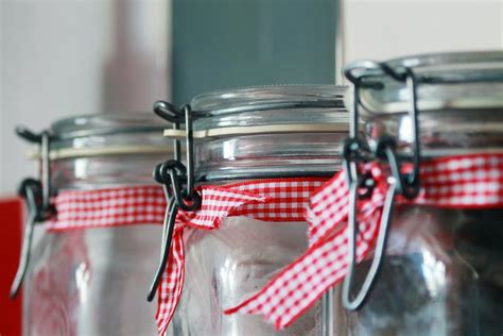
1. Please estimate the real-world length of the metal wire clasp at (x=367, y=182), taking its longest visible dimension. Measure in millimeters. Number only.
80
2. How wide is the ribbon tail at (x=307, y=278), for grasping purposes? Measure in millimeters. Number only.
15
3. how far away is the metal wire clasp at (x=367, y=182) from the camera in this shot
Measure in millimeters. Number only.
414
